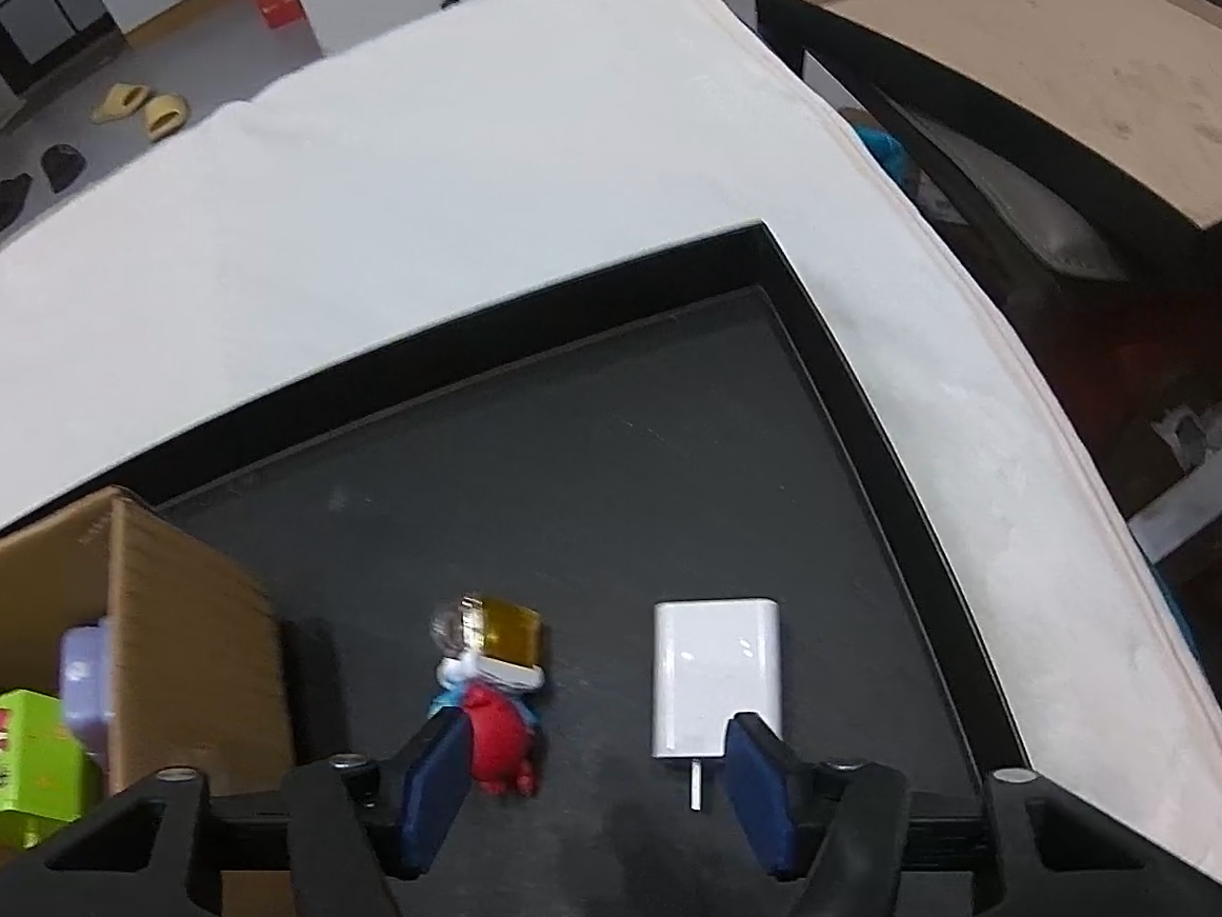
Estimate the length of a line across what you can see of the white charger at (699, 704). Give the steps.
True size ≈ 3.4 cm
Edges: (653, 706), (780, 703)
Size in the image = √((780 − 653)² + (706 − 703)²) = 127 px
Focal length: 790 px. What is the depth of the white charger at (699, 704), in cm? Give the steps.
Distance from the camera = focal length × true size ÷ size in the image = 790 × 3.4 ÷ 127 = 21.1 cm
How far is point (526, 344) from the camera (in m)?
0.278
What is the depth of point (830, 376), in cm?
23.8
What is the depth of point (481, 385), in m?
0.283
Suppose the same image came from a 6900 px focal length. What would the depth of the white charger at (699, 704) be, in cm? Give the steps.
Distance from the camera = focal length × true size ÷ size in the image = 6900 × 3.4 ÷ 127 = 184.7 cm
